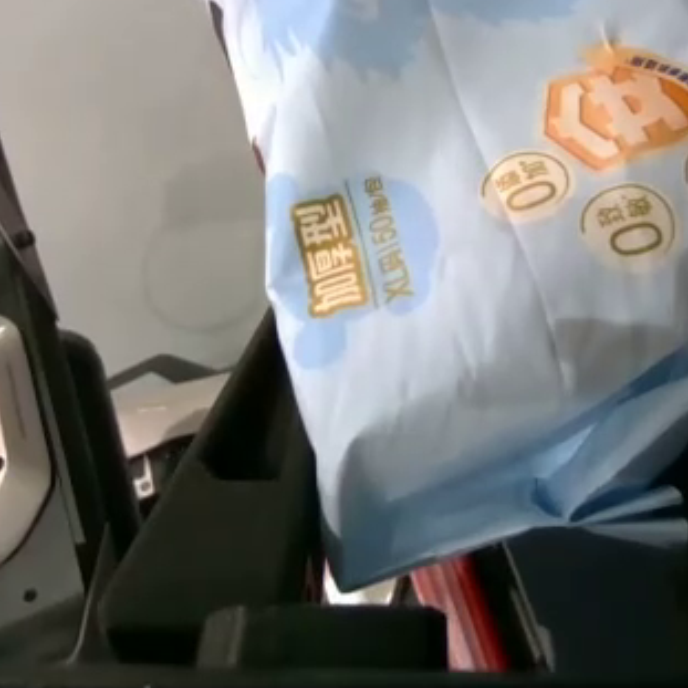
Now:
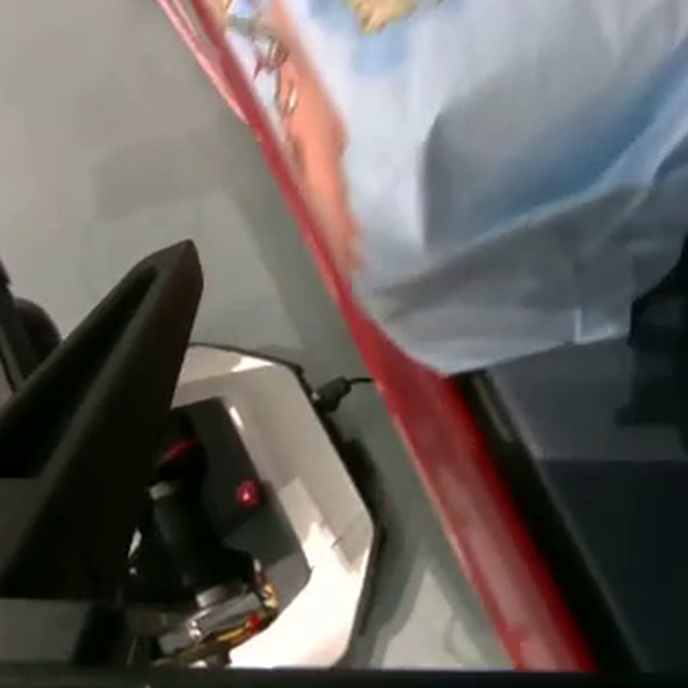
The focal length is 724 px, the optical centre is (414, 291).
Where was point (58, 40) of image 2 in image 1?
[144, 56]
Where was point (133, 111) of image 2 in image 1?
[207, 130]
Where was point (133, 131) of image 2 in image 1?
[205, 149]
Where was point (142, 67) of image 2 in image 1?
[220, 88]
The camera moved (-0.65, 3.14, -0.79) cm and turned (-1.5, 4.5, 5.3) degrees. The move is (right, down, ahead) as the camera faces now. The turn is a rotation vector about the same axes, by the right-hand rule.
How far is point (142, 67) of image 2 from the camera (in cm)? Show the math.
In image 1: (220, 88)
Lens distortion: small
With the camera's turn undone = (220, 88) rotated by (1.5, -4.5, -5.3) degrees = (136, 84)
Disparity in y = 84 - 67 = 17 px
Pixels from centre = 84 - 291 = -207 px
Depth = (focal length * move down - pixels from centre * move ahead) / disparity = (724 * 3.14 - (-207) * (-0.79)) / 17 = (2273.36 - 163.53) / 17 = 2109.83 / 17 = 124.1 cm
